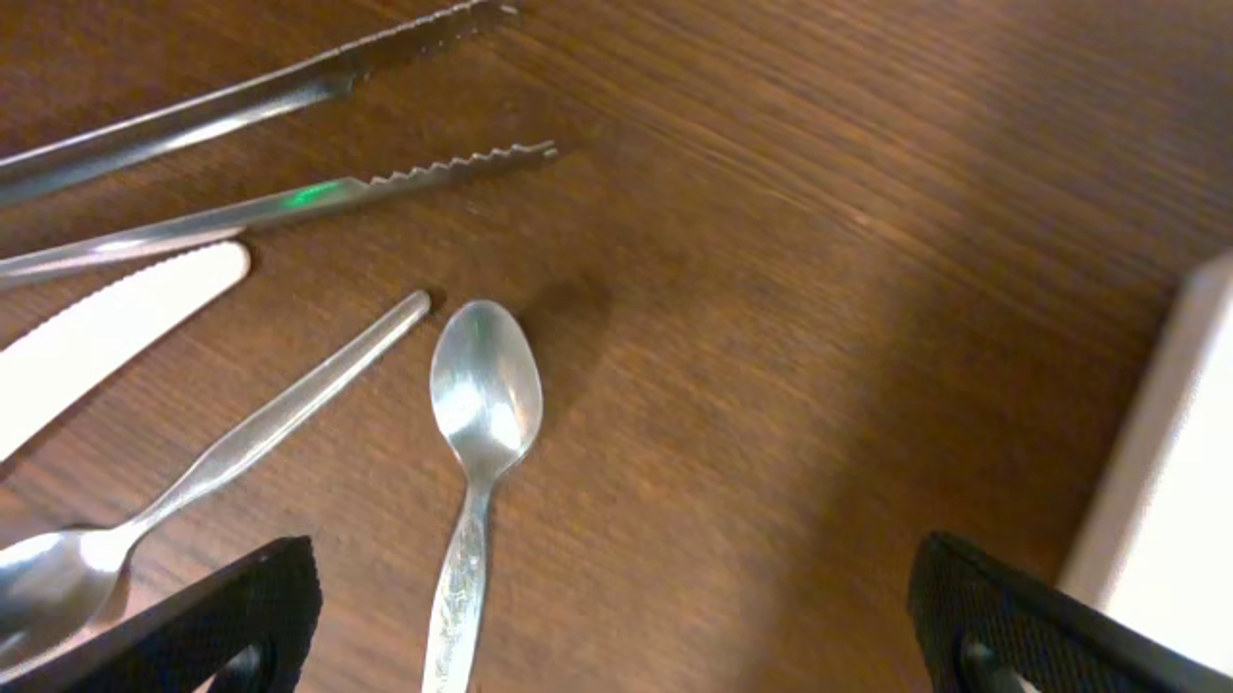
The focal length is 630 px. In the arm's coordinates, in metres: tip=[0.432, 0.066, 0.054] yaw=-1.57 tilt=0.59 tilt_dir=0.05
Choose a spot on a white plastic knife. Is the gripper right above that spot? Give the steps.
White plastic knife: pixel (58, 362)
Spot straight below the gripper: (621, 515)
Offset right in the image ≈ -0.146 m
Offset up in the image ≈ 0.036 m
Image right, in the arm's axes = (cos(yaw), sin(yaw)) = (cos(-1.57), sin(-1.57)) = (0.001, -1.000)
Image up, in the arm's axes = (-sin(yaw), cos(yaw)) = (1.000, 0.001)
Move = offset right × image right + offset up × image up = -0.146 × (0.001, -1.000) + 0.036 × (1.000, 0.001) = (0.036, 0.146) m
Target = tip + move = (0.432, 0.066) + (0.036, 0.146) = (0.468, 0.212) m
Length of the move = √(0.036² + 0.146²) = 0.150 m
Lined up (within 0.02 m)? 0.150 ≥ 0.02, so no
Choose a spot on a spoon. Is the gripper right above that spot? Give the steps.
Spoon: pixel (486, 376)
Spot straight below the gripper: (621, 515)
Offset right in the image ≈ -0.029 m
Offset up in the image ≈ 0.032 m
Image right, in the arm's axes = (cos(yaw), sin(yaw)) = (cos(-1.57), sin(-1.57)) = (0.001, -1.000)
Image up, in the arm's axes = (-sin(yaw), cos(yaw)) = (1.000, 0.001)
Move = offset right × image right + offset up × image up = -0.029 × (0.001, -1.000) + 0.032 × (1.000, 0.001) = (0.032, 0.029) m
Target = tip + move = (0.432, 0.066) + (0.032, 0.029) = (0.464, 0.095) m
Length of the move = √(0.032² + 0.029²) = 0.043 m
Lined up (within 0.02 m)? 0.043 ≥ 0.02, so no
